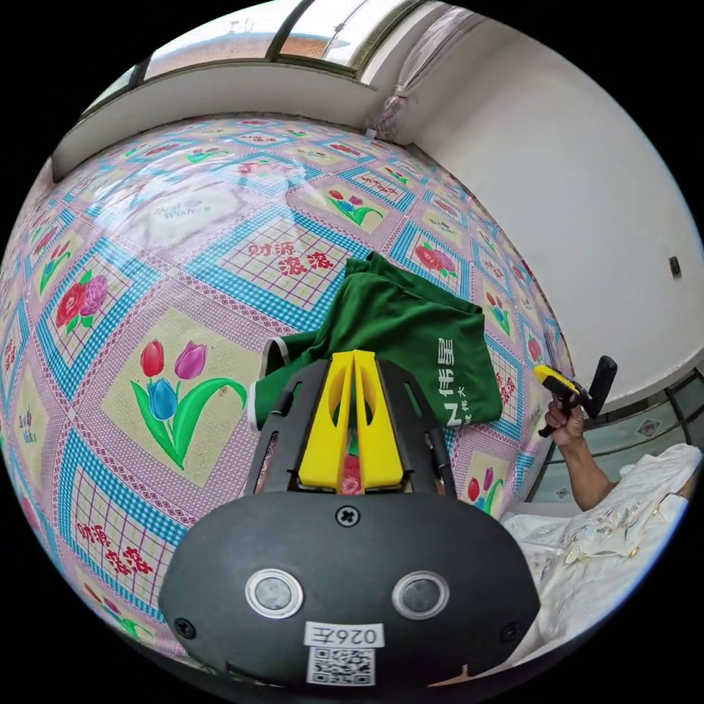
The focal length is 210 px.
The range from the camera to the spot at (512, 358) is 513mm.
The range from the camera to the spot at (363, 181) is 539mm.
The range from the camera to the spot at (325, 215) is 395mm.
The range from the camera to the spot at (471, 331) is 414mm.
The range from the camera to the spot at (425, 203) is 668mm.
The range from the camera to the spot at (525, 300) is 763mm.
